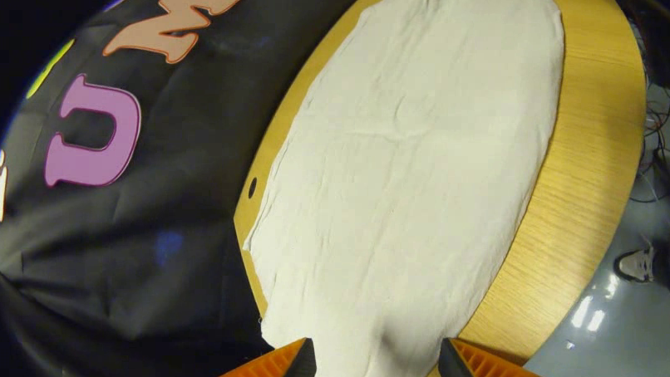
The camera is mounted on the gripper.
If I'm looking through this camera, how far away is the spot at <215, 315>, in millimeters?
Approximately 715 mm
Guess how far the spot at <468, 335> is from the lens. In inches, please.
Approximately 4.6 in
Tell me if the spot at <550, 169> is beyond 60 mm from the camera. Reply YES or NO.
YES
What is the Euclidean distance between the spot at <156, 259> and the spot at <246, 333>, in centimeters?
Approximately 43.8 cm
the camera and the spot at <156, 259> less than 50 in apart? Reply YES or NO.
YES
